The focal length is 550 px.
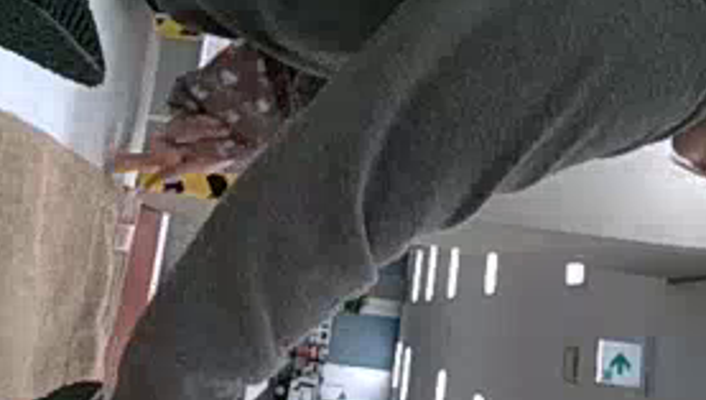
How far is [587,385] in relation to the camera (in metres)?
3.66

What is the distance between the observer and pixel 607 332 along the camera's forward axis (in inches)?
137.22

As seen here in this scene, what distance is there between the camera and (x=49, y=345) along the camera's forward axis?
46.5 centimetres

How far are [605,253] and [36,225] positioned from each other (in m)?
2.43

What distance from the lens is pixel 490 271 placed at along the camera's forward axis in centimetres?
659.0

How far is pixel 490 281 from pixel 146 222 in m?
4.69

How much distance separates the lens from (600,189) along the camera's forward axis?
2.14 m

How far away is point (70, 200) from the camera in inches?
18.54

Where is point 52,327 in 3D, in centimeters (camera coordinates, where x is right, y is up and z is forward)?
(-26.4, -11.2, 46.5)

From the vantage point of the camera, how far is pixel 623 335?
329.3 cm

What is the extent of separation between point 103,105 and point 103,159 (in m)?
0.05

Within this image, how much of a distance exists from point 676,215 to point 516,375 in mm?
3426

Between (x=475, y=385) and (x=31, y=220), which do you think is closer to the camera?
(x=31, y=220)

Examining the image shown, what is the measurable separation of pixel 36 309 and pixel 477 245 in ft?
7.92

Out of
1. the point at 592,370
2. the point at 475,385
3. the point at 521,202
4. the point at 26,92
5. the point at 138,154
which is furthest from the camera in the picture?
the point at 475,385

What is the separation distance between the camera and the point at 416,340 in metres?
9.54

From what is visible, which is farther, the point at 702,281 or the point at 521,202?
the point at 702,281

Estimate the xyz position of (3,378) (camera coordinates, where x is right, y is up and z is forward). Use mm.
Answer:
(-269, -137, 403)

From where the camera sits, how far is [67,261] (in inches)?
18.80

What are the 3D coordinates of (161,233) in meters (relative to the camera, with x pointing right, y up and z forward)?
(-1.039, -0.181, 2.949)

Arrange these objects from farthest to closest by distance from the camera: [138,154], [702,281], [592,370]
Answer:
[592,370] → [702,281] → [138,154]

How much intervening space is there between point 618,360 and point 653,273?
0.54 m

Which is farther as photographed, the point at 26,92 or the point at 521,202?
the point at 521,202
